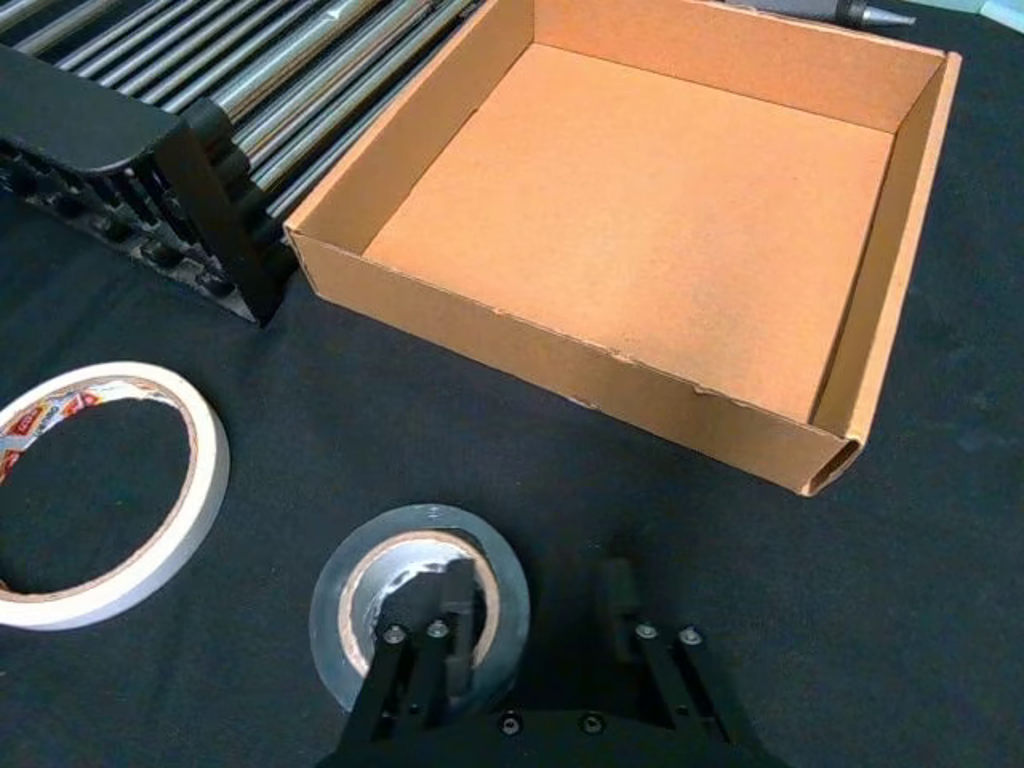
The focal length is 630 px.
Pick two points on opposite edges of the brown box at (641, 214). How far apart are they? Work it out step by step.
Physical span ≈ 19.9 cm
Edge pixels: (358, 144), (908, 281)
Span in pixels = sqrt((908 - 358)^2 + (281 - 144)^2) = 567 px
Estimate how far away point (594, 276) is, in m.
0.253
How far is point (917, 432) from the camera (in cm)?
21.3
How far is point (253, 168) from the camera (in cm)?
22.1
